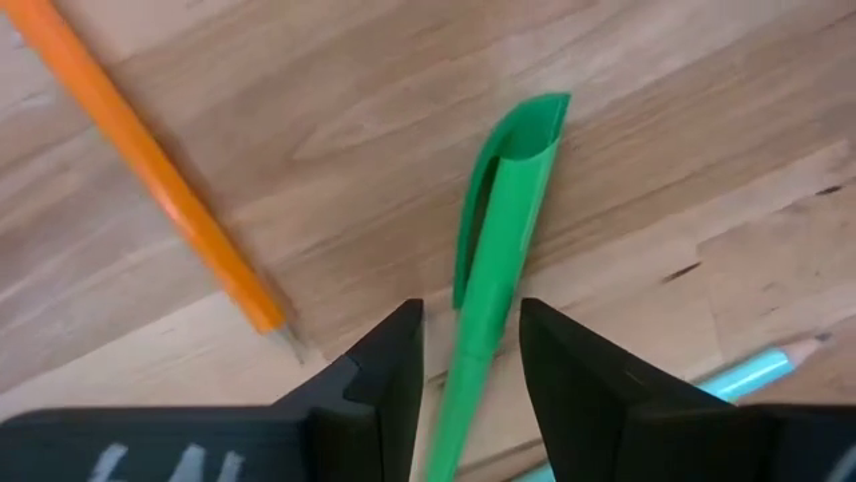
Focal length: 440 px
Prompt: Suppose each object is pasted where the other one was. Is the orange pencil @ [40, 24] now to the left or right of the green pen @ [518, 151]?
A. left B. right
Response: B.

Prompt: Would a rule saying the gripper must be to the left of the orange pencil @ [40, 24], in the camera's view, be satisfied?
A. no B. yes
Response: A.

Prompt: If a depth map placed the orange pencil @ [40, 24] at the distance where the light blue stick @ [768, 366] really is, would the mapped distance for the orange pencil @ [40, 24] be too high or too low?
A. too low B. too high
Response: B.

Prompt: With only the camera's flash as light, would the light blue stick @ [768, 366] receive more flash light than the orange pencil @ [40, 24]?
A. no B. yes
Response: A.

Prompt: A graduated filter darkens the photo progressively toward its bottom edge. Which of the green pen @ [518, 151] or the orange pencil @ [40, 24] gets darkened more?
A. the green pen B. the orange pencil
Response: A.

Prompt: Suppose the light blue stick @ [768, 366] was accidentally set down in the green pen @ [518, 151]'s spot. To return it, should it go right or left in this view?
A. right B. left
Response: A.

